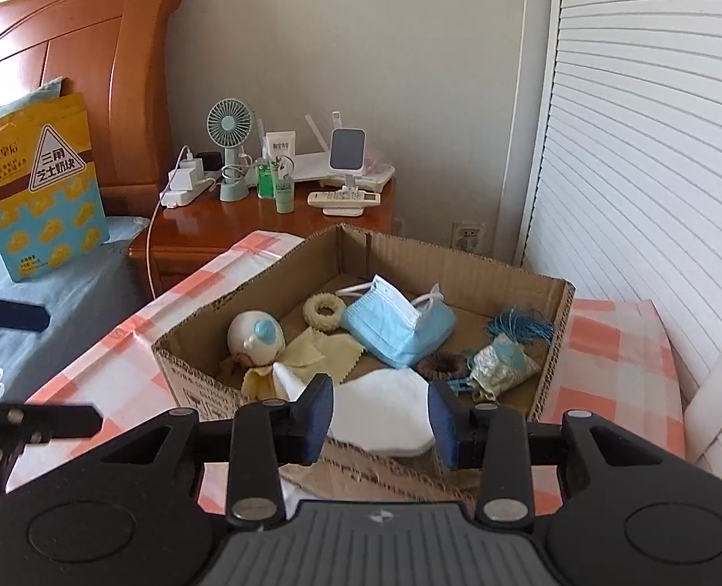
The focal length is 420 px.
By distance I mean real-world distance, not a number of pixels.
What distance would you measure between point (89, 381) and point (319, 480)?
0.26 metres

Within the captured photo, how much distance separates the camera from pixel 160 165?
833 mm

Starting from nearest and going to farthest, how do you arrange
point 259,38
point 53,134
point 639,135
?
1. point 639,135
2. point 53,134
3. point 259,38

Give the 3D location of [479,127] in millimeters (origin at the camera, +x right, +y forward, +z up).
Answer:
(277, 930, 394)

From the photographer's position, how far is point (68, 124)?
0.59 m

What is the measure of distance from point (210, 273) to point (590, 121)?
0.65 m

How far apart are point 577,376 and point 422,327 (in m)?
0.16

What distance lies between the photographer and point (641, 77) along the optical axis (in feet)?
1.43

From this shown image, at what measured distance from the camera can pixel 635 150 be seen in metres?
0.48

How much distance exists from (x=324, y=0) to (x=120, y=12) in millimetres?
476

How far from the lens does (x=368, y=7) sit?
79.8 cm

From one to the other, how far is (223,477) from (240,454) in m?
0.24

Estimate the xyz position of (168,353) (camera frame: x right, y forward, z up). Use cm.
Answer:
(-13.4, 27.4, -4.2)

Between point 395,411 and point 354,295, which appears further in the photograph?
point 354,295

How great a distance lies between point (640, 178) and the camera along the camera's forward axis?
473 mm

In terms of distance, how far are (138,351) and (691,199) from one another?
0.61 metres

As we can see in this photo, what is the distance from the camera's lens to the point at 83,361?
0.38 meters

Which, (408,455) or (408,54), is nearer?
(408,455)

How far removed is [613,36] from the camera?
495 millimetres

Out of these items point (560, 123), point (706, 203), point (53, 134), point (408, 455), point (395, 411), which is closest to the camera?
point (408, 455)

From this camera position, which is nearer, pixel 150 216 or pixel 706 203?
pixel 706 203

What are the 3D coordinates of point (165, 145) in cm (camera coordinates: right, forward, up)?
(-44.7, 85.6, 33.3)

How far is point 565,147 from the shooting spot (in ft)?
2.43
